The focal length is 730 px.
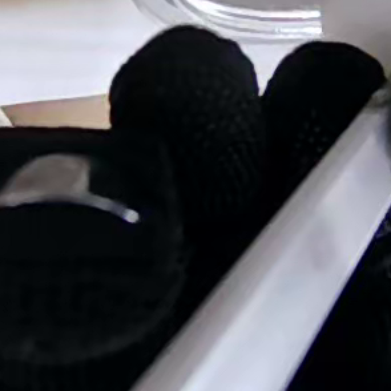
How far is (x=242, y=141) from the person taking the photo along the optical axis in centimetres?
8.9

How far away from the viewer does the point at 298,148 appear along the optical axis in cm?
9.5

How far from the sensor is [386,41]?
11.6cm

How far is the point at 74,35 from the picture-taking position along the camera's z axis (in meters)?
0.403

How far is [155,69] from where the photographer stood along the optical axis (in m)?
0.091

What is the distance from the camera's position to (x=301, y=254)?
0.248ft

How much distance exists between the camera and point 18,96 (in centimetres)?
37.4

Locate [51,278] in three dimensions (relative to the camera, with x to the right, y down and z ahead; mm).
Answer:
(-13, 8, 68)

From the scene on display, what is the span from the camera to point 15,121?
1.228 ft

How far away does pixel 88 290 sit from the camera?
6.8 cm
